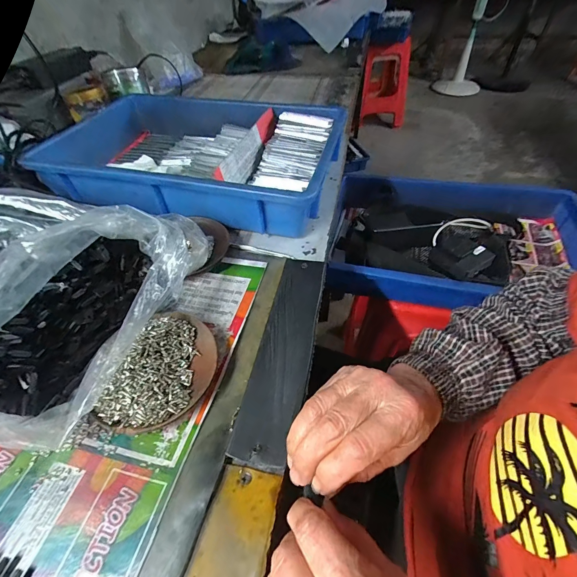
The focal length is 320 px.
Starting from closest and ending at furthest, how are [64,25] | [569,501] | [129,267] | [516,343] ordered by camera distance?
[569,501] → [516,343] → [129,267] → [64,25]

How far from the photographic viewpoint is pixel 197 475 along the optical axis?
0.784 feet

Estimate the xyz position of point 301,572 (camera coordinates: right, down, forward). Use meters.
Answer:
(0.007, 0.140, 0.156)

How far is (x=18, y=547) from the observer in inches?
8.49

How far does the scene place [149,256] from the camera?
363 mm

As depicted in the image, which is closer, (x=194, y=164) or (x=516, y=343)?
(x=516, y=343)

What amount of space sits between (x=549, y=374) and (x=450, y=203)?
0.500 meters

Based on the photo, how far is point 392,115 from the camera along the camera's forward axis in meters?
2.153

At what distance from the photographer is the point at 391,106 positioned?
207.0cm

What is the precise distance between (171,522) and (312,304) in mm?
219

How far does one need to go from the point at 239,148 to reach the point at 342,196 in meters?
0.301

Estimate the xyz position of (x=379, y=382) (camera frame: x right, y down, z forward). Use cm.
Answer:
(6.0, 6.2, 21.1)

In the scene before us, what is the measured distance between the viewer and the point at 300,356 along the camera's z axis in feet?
0.992

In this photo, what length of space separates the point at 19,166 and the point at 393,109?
7.322 ft

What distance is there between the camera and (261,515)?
8.87 inches

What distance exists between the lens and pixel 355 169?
1.835 meters

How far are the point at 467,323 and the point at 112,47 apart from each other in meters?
1.032

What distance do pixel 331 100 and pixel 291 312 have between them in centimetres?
71.2

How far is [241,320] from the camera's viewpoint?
0.339 m

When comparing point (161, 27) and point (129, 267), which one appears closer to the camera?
point (129, 267)

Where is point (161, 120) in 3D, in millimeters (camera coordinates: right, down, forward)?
(-260, -345, 650)

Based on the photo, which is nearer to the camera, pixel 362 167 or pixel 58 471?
pixel 58 471

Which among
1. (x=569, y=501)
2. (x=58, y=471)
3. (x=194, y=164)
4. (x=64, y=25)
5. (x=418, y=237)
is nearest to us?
(x=569, y=501)
